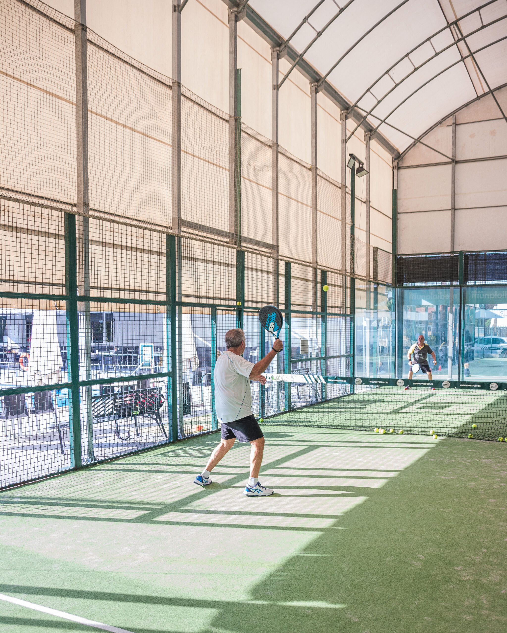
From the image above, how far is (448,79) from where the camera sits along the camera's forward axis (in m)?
15.7

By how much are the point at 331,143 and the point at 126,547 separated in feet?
39.0

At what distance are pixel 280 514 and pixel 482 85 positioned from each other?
1560 cm

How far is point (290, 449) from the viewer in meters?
7.70

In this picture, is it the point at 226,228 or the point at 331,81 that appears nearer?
the point at 226,228

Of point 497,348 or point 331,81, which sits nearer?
point 331,81

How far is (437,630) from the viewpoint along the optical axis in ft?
10.0

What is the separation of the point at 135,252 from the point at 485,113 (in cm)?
1369

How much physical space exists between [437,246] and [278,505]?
46.3 feet

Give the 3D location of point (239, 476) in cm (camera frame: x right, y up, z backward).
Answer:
(-15, -176, -625)

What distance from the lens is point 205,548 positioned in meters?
4.24

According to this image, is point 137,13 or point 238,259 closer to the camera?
point 137,13

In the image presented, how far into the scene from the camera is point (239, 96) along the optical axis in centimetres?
1011

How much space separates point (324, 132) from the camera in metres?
13.7

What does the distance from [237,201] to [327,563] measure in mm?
7194

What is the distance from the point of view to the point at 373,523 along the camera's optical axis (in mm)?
4754

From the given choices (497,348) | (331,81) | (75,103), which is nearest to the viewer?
(75,103)

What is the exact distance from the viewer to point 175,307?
8.23 meters

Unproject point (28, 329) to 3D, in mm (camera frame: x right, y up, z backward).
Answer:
(-2452, -142, -6211)

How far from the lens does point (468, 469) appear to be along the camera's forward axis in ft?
21.4

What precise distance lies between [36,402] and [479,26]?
43.3ft

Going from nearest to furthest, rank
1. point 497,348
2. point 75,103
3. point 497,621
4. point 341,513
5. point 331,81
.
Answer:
point 497,621
point 341,513
point 75,103
point 331,81
point 497,348

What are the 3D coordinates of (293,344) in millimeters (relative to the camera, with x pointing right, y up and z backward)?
(801, -557, -11500)
